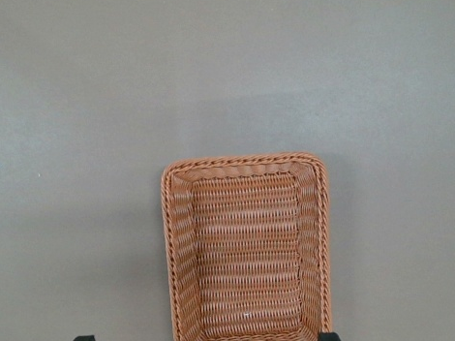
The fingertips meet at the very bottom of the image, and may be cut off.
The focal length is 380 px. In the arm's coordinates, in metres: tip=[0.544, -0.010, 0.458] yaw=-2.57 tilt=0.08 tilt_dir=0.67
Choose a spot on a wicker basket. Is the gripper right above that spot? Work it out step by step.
Wicker basket: pixel (246, 216)
Spot straight below the gripper: (246, 207)
Offset right in the image ≈ 0.000 m
Offset up in the image ≈ -0.015 m
Image right, in the arm's axes = (cos(yaw), sin(yaw)) = (cos(-2.57), sin(-2.57)) = (-0.841, -0.541)
Image up, in the arm's axes = (-sin(yaw), cos(yaw)) = (0.541, -0.841)
Move = offset right · image right + offset up · image up = 0.000 · (-0.841, -0.541) + (-0.015) · (0.541, -0.841) = (-0.008, 0.013) m
Target = tip + move = (0.544, -0.010) + (-0.008, 0.013) = (0.536, 0.003) m
Distance to move = √((-0.008)² + 0.013²) = 0.015 m
Lined up (within 0.02 m)? 0.015 < 0.02, so yes
